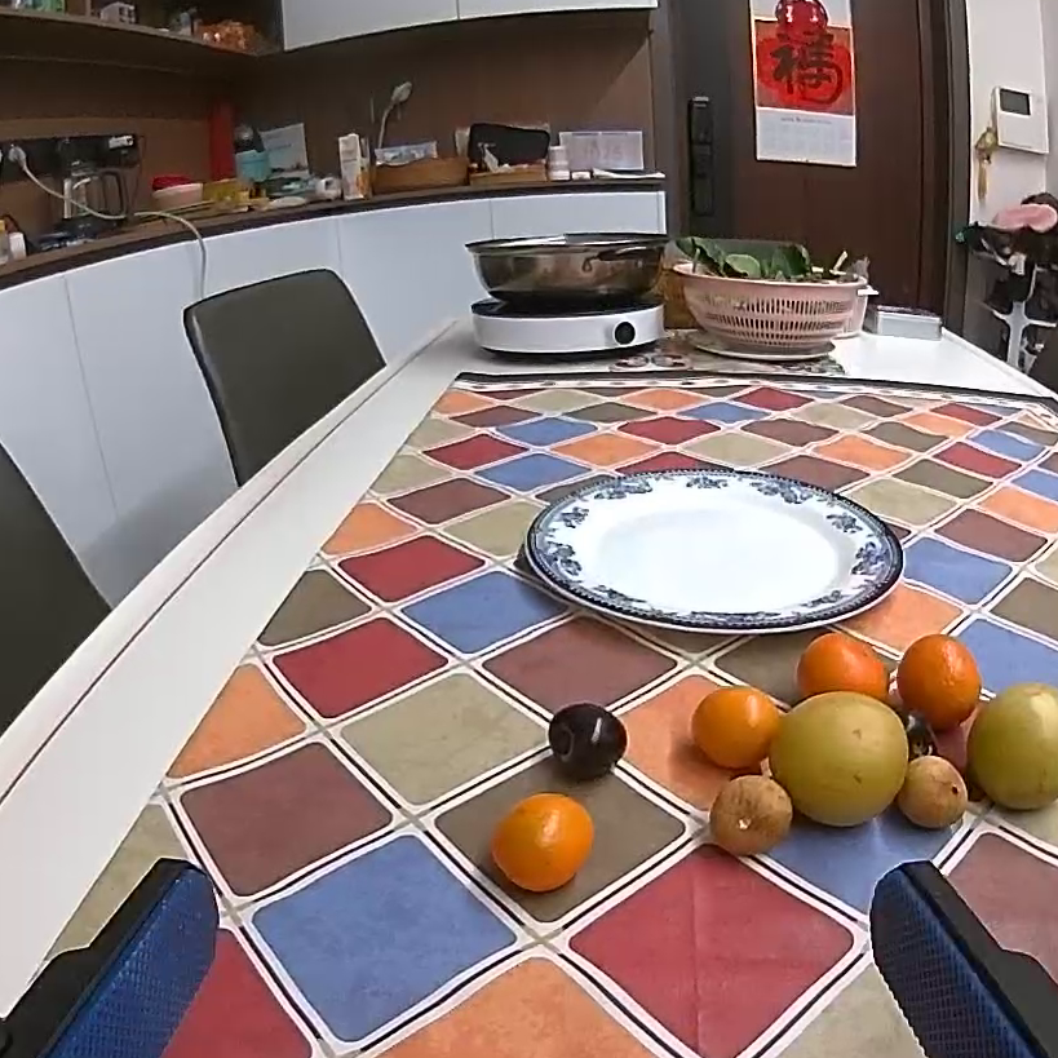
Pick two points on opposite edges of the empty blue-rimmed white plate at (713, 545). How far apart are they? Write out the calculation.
Actual size: about 21.7 cm
Edges: (526, 535), (902, 564)
Size in pixels = sqrt((902 - 526)^2 + (564 - 535)^2) = 377 px
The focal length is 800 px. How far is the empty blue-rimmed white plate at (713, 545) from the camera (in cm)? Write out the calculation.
Distance from the camera = focal length * actual size / size in pixels = 800 * 21.7 / 377 = 46.0 cm
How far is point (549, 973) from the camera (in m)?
0.227
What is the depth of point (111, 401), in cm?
106.9
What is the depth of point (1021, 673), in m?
0.340
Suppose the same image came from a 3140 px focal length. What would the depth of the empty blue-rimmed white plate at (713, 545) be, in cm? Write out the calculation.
Distance from the camera = focal length * actual size / size in pixels = 3140 * 21.7 / 377 = 180.7 cm
